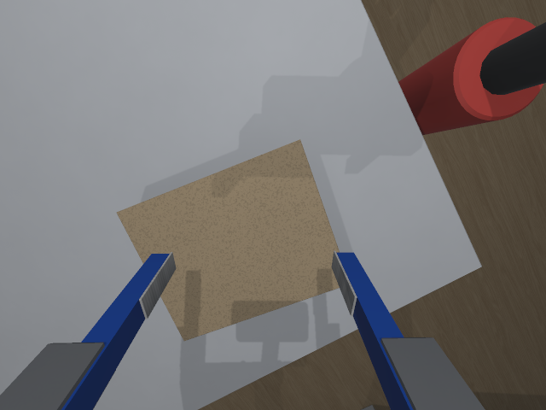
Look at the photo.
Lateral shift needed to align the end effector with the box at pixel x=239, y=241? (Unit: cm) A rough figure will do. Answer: left: 2 cm
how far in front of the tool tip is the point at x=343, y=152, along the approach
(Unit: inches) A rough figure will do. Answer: 5 in
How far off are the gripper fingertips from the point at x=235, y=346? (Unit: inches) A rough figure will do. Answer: 8 in
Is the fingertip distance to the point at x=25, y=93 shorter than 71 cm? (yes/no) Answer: yes
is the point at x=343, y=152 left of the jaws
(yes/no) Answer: no
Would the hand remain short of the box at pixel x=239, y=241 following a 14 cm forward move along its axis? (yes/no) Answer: no
